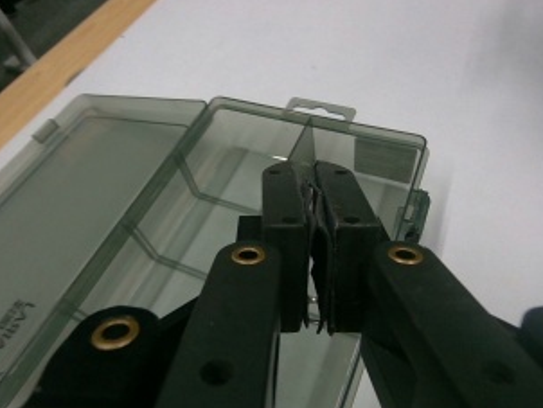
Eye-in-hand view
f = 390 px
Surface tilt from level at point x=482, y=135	0°
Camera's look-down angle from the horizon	52°
